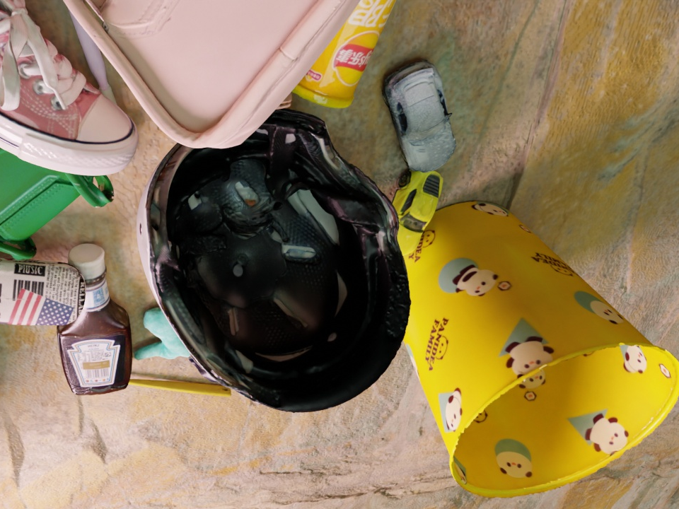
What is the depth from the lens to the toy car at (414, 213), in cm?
70.3
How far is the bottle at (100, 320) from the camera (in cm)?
71.1
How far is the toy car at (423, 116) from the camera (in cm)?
63.8
